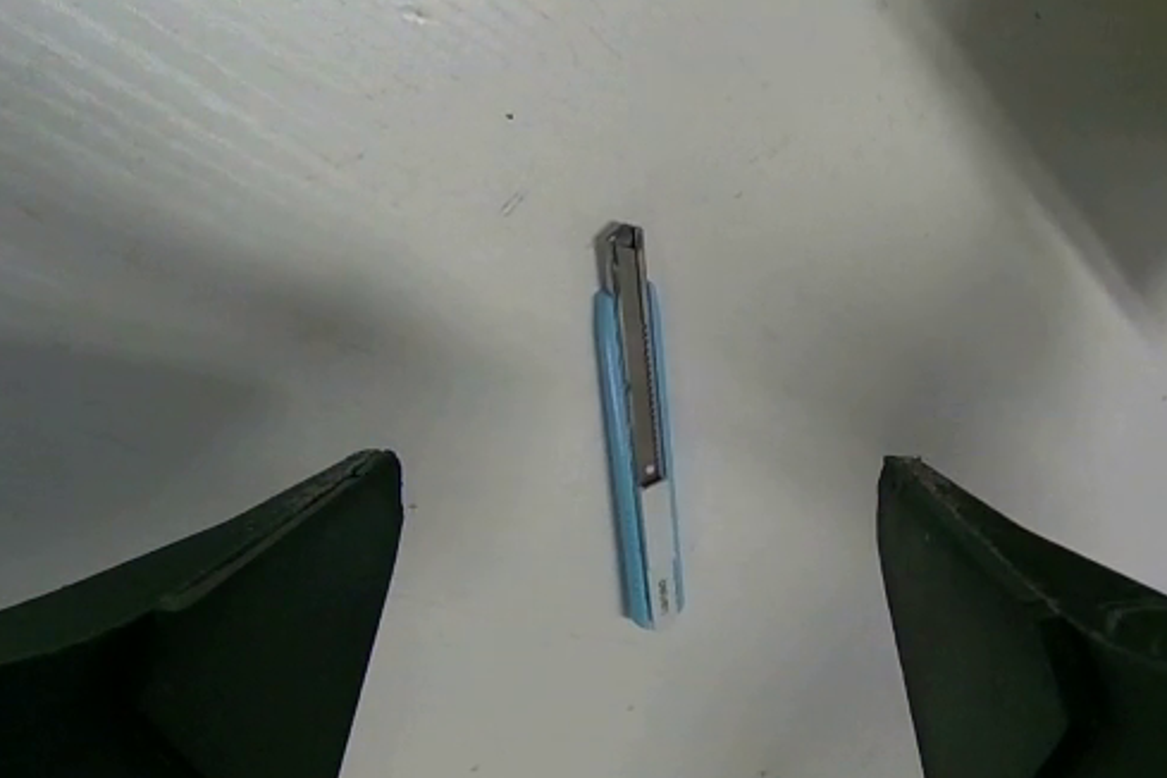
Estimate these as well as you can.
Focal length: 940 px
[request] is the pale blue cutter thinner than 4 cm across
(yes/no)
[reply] yes
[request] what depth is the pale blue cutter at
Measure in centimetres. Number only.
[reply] 26
